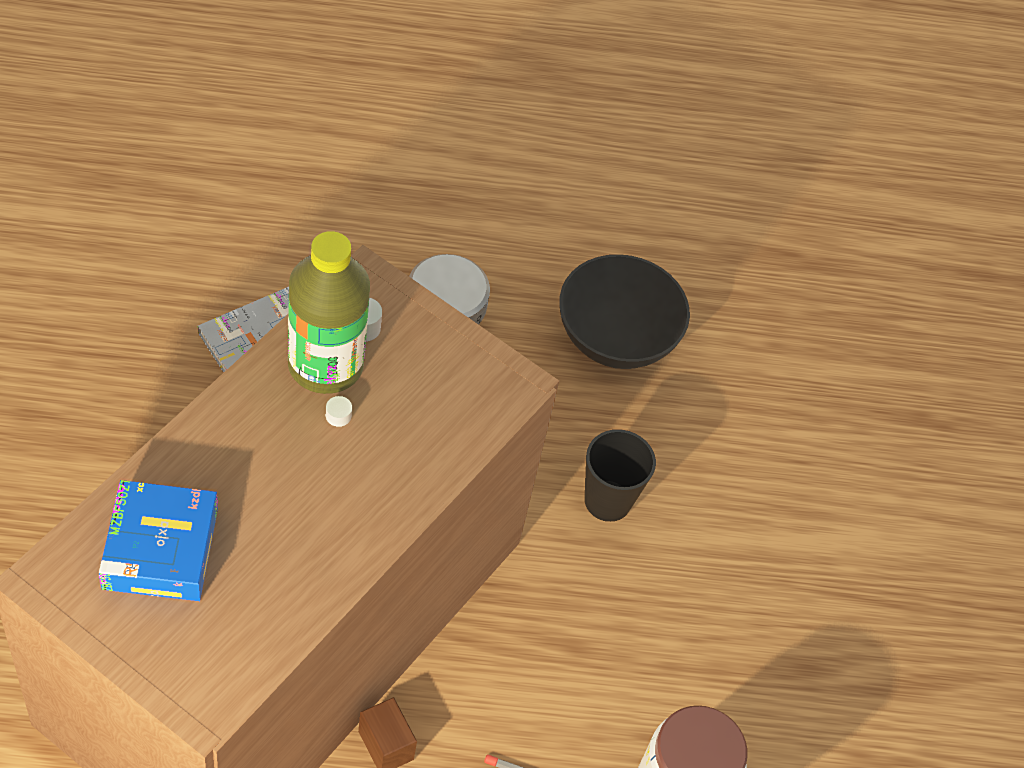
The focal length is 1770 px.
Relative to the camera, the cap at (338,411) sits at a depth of 4.7 feet.
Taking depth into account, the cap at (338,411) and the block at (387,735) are 1.0 feet apart.
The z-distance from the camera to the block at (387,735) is 5.0 feet.
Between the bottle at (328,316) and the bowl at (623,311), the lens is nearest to the bottle.
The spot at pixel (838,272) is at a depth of 6.3 feet.
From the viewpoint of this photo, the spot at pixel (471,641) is 5.4 feet away.
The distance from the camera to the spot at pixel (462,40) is 6.8 feet.
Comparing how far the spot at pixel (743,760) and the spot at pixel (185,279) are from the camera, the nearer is the spot at pixel (743,760).
